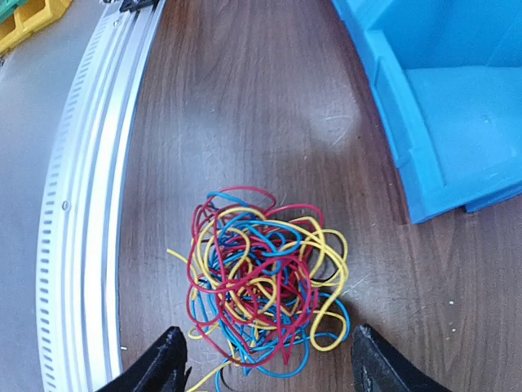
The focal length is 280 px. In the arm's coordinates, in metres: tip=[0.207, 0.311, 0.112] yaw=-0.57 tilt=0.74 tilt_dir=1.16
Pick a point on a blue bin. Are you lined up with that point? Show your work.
Blue bin: pixel (441, 60)
Going straight down, the gripper lands at: (283, 321)
Offset right in the picture ≈ 0.155 m
Offset up in the picture ≈ 0.201 m
Picture right, in the arm's axes = (cos(yaw), sin(yaw)) = (cos(-0.57), sin(-0.57)) = (0.842, -0.540)
Picture up, in the arm's axes = (-sin(yaw), cos(yaw)) = (0.540, 0.842)
Move = offset right × picture right + offset up × picture up = 0.155 × (0.842, -0.540) + 0.201 × (0.540, 0.842) = (0.239, 0.086) m
New position = tip + move = (0.207, 0.311) + (0.239, 0.086) = (0.446, 0.397) m
Length of the move = √(0.239² + 0.086²) = 0.254 m
Lined up (within 0.02 m)? 0.254 ≥ 0.02, so no
